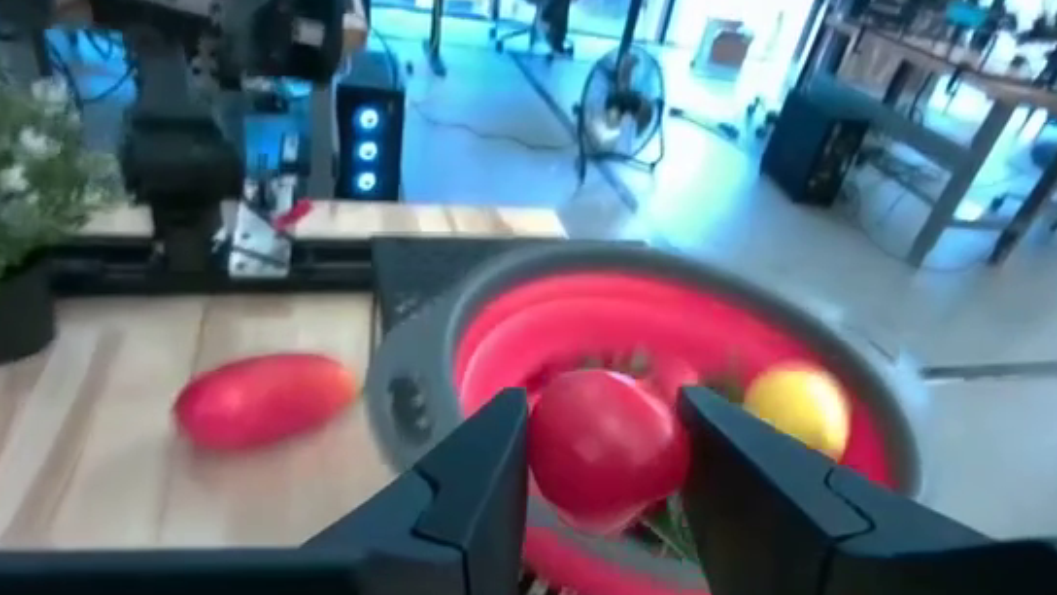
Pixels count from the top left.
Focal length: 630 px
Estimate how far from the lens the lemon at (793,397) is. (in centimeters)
Roughly 26.9 cm from the viewpoint.
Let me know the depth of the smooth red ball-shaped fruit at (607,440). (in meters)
Looks like 0.093 m.
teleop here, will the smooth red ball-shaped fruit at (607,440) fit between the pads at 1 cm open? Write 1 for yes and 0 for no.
0
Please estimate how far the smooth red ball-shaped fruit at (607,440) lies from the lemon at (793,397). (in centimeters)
That's roughly 20.1 cm.
